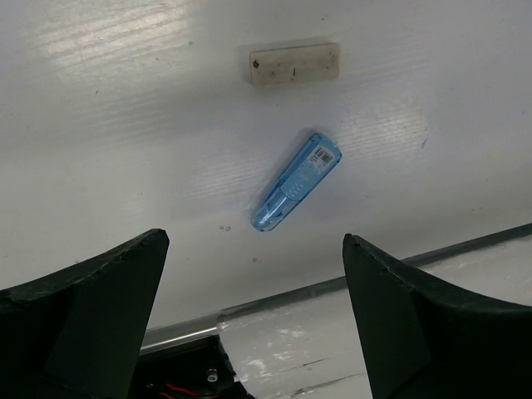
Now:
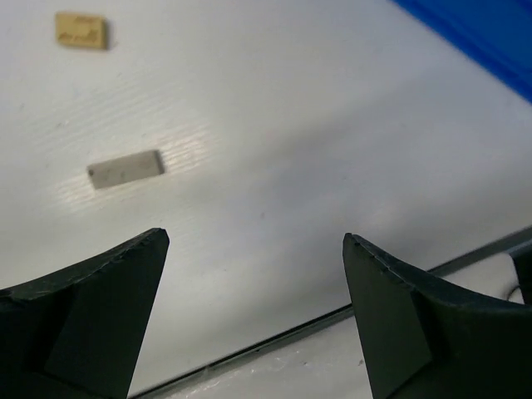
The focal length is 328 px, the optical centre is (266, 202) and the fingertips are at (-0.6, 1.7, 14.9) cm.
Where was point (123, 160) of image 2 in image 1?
[299, 53]
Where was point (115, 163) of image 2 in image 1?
[289, 55]
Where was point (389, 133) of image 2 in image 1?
out of view
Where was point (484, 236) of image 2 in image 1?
out of view
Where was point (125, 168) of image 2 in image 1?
[300, 63]
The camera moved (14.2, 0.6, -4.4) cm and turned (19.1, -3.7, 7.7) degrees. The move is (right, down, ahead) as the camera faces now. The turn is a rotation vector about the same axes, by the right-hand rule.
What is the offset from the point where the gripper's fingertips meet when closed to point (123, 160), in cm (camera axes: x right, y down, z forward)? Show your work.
Same point in image 1: (299, 53)
Lens distortion: small
Corrected for the turn = (299, 53) rotated by (-19.1, 3.7, -7.7) degrees = (305, 167)
Shift in x = 305 - 123 = 182 px
Pixels from centre = 305 - 266 = 39 px
Depth = (focal length * move right - pixels from centre * move ahead) / shift = (328 * 14.2 - 39 * (-4.4)) / 182 = (4657.6 - (-171.6)) / 182 = 4829.2 / 182 = 26.5 cm
Right of the camera = (x - centre x) * depth / focal length = (123 - 266) * 26.5 / 328 = -11.6 cm
Down from the camera = (y - centre y) * depth / focal length = (160 - 202) * 26.5 / 328 = -3.4 cm
Offset = (right, down, depth) - fingertips = (-11.6, -3.4, 26.5) - (-0.6, 1.7, 14.9) = (-11.0, -5.1, 11.6) cm
Between the fingers? no
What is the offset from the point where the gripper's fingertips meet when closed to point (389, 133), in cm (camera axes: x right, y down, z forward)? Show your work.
Same point in image 1: out of view, so can't triangulate
Estimated depth: about 28.3 cm
Right of the camera = (x - centre x) * depth / focal length = (389 - 266) * 28.3 / 328 = 10.6 cm
Down from the camera = (y - centre y) * depth / focal length = (133 - 202) * 28.3 / 328 = -6.0 cm
Offset = (right, down, depth) - fingertips = (10.6, -6.0, 28.3) - (-0.6, 1.7, 14.9) = (11.2, -7.7, 13.4) cm
Between the fingers? no
